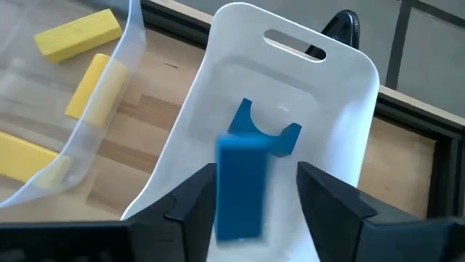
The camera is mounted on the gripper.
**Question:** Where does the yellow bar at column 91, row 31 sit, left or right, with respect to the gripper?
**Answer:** left

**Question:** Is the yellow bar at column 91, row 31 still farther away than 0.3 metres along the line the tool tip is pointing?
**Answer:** no

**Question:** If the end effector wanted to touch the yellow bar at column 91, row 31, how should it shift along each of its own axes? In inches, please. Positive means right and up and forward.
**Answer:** -5.9, 2.6, 5.8

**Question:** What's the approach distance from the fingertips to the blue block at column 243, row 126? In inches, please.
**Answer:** 4.3

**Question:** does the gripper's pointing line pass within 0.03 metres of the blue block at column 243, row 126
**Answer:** yes

